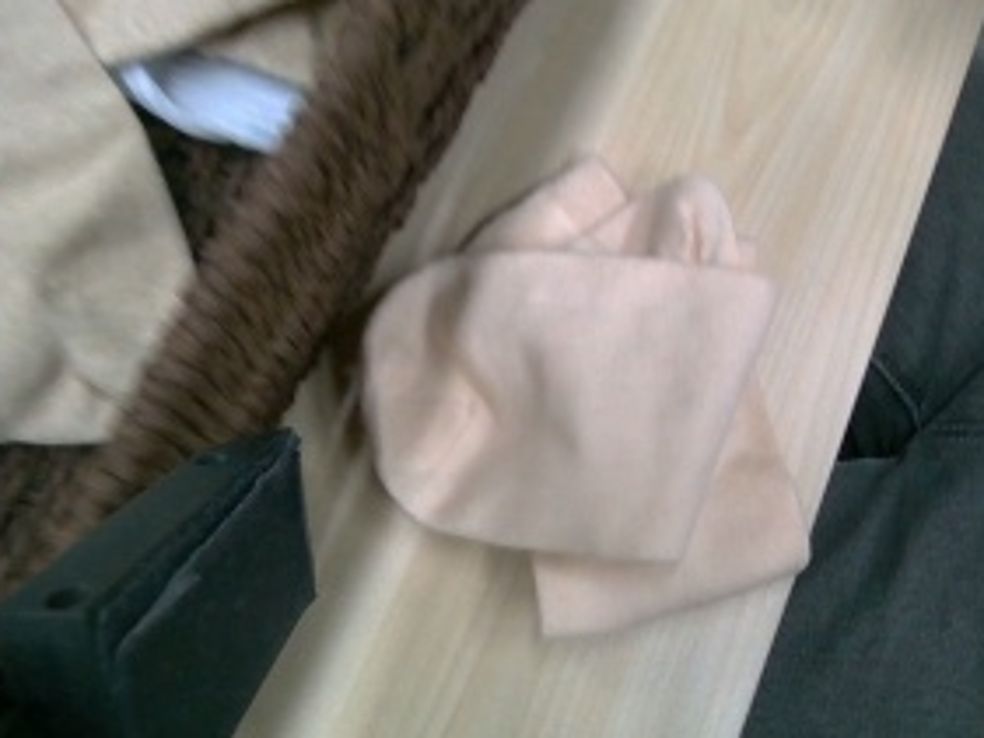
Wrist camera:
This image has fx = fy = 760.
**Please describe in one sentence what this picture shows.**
A slightly blurred close view shows a folded piece of pale pink fabric lying on a light wood-grained surface, with brown textured material, beige fabric and dark objects around it.

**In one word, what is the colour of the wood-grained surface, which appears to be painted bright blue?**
Beige

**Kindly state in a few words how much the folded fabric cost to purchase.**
The photo cannot show that.

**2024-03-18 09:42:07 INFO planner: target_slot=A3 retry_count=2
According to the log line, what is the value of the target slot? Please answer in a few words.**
The target slot is A3.

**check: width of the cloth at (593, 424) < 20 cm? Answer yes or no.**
yes

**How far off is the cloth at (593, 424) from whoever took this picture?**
19.8 cm

